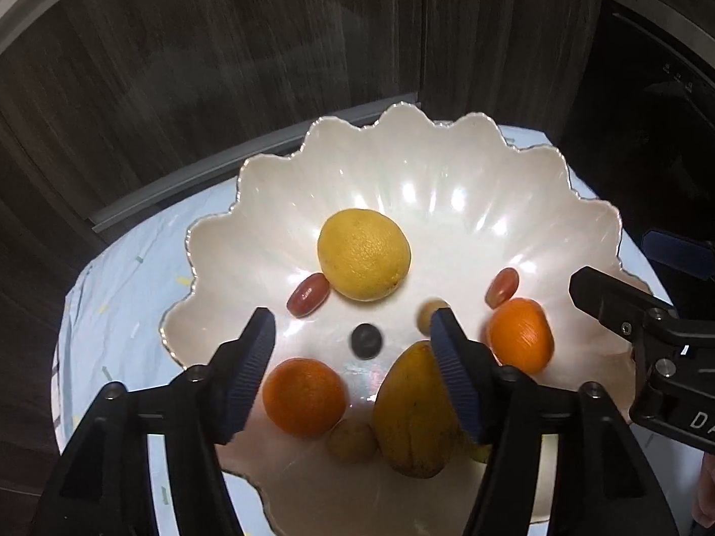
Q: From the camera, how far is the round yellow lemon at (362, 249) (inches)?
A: It's roughly 6.8 in from the lens.
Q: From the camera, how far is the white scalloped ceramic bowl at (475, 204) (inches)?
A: It's roughly 8.9 in from the lens.
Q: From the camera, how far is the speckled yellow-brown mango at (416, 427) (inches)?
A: It's roughly 4.9 in from the lens.
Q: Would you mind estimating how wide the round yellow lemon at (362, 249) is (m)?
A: Maybe 0.052 m.
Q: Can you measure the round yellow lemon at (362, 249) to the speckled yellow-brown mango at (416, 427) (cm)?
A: The distance is about 9.8 cm.
